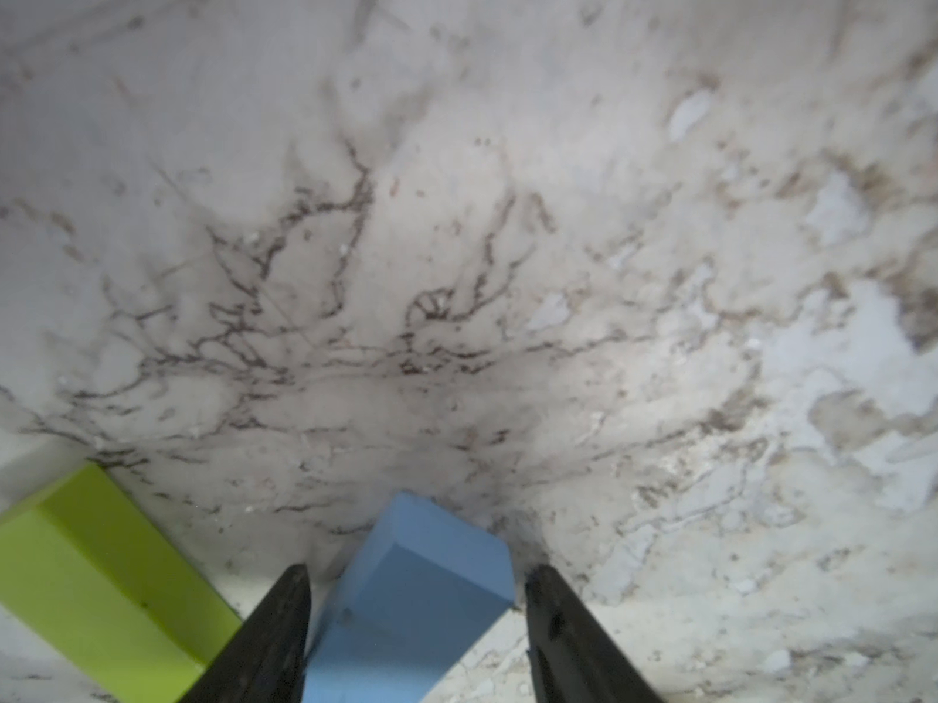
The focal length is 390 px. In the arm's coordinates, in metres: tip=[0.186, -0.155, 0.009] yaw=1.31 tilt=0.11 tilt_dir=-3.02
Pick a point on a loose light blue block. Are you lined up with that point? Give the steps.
Loose light blue block: at (414, 584)
Going straight down, the gripper lands at: (416, 581)
Offset right in the picture ~ 0.000 m
Offset up in the picture ~ 0.015 m
Picture right, in the arm's axes = (cos(yaw), sin(yaw)) = (cos(1.31), sin(1.31)) = (0.258, 0.966)
Picture up, in the arm's axes = (-sin(yaw), cos(yaw)) = (-0.966, 0.258)
Move = offset right * picture right + offset up * picture up = 0.000 * (0.258, 0.966) + 0.015 * (-0.966, 0.258) = (-0.014, 0.004) m
New position = tip + move = (0.186, -0.155) + (-0.014, 0.004) = (0.172, -0.151) m
Length of the move = sqrt((-0.014)**2 + 0.004**2) = 0.015 m
Lined up (within 0.02 m)? 0.015 < 0.02, so yes
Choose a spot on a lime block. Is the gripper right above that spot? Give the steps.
Lime block: at (91, 579)
Going straight down, the gripper lands at: (416, 581)
Offset right in the picture ~ -0.070 m
Offset up in the picture ~ 0.009 m
Picture right, in the arm's axes = (cos(yaw), sin(yaw)) = (cos(1.31), sin(1.31)) = (0.258, 0.966)
Picture up, in the arm's axes = (-sin(yaw), cos(yaw)) = (-0.966, 0.258)
Move = offset right * picture right + offset up * picture up = -0.070 * (0.258, 0.966) + 0.009 * (-0.966, 0.258) = (-0.027, -0.065) m
New position = tip + move = (0.186, -0.155) + (-0.027, -0.065) = (0.159, -0.220) m
Length of the move = sqrt((-0.027)**2 + (-0.065)**2) = 0.070 m
Lined up (within 0.02 m)? 0.070 >= 0.02, so no
